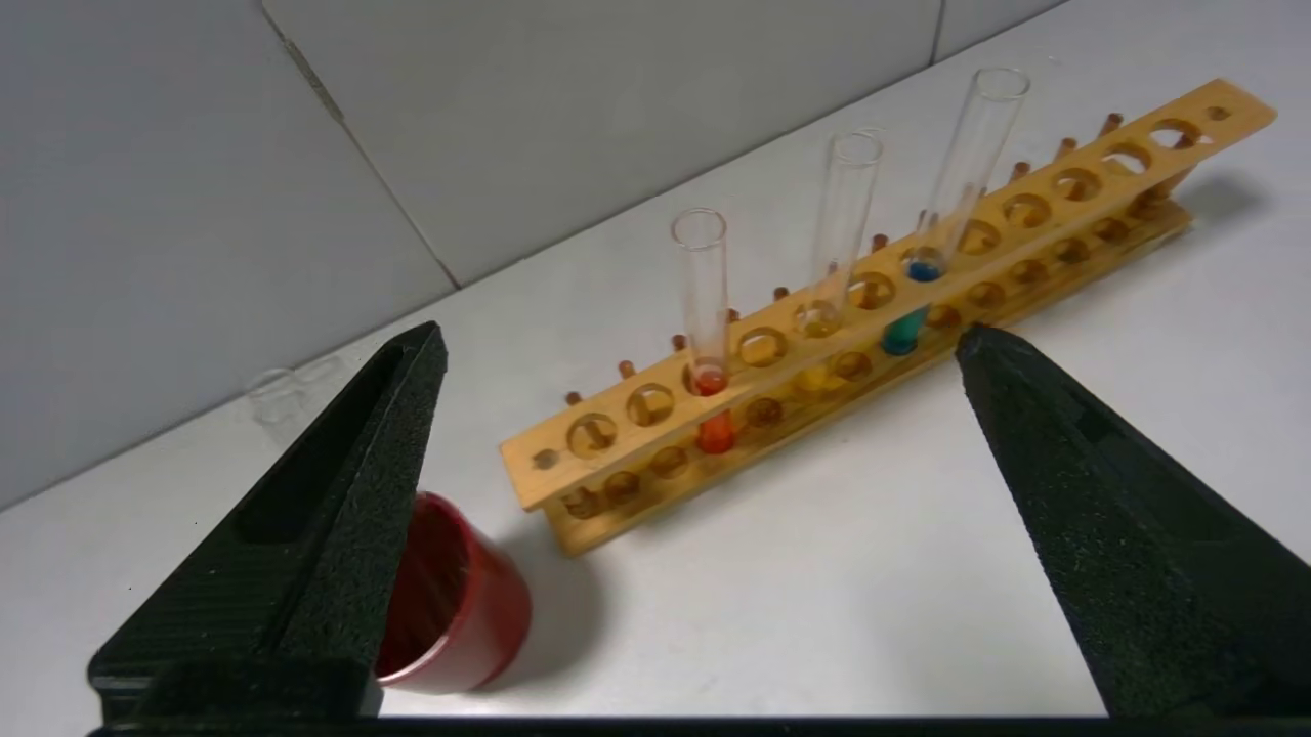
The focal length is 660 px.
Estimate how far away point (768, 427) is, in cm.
36.4
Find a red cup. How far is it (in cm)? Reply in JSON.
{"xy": [471, 579], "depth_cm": 27.4}
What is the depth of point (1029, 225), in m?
0.331
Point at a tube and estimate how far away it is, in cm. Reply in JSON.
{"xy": [999, 88], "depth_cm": 22.6}
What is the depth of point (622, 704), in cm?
32.1
